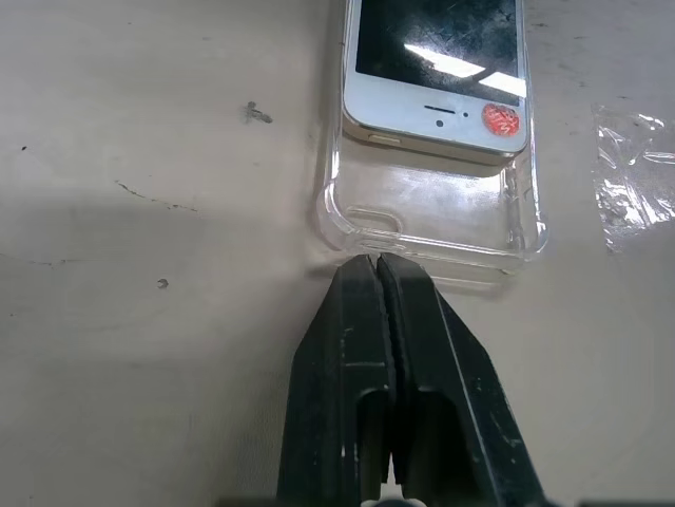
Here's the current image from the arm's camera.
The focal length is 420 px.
Find the depth of the spot at pixel (514,357). Tell me briefly.
From where the picture was taken, the spot at pixel (514,357) is about 10 cm away.
Say the depth of the spot at pixel (234,439). Tell me briefly.
From the viewpoint of this photo, the spot at pixel (234,439) is 8 cm away.
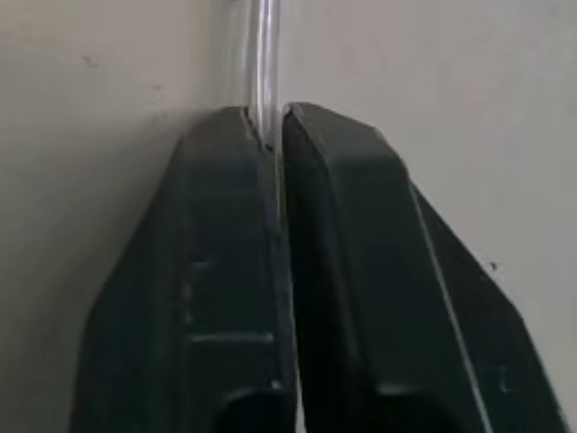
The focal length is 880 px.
Find the depth of the spot at pixel (571,47). Tell me briefly.
From where the picture was taken, the spot at pixel (571,47) is about 12 cm away.
Say the depth of the spot at pixel (522,249). Tell me briefly.
From the viewpoint of this photo, the spot at pixel (522,249) is 11 cm away.
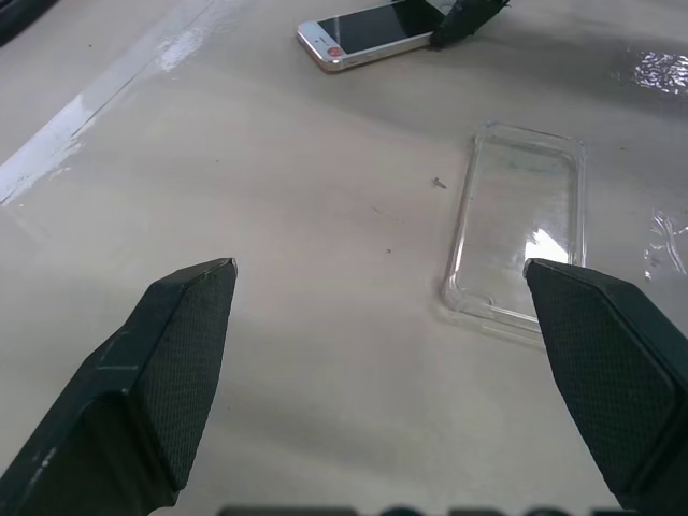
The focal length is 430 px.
Find the depth of the spot at pixel (363,391). Tell me briefly.
From where the picture was taken, the spot at pixel (363,391) is about 16 cm away.
Say the depth of the spot at pixel (396,274). Tell me briefly.
From the viewpoint of this photo, the spot at pixel (396,274) is 19 cm away.
